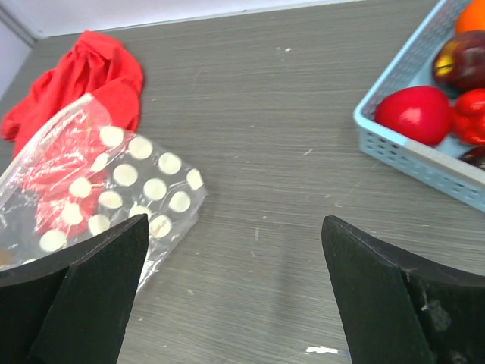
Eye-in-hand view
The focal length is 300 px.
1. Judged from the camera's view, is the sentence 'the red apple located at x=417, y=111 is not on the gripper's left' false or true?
True
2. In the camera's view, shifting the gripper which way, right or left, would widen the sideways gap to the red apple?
Left
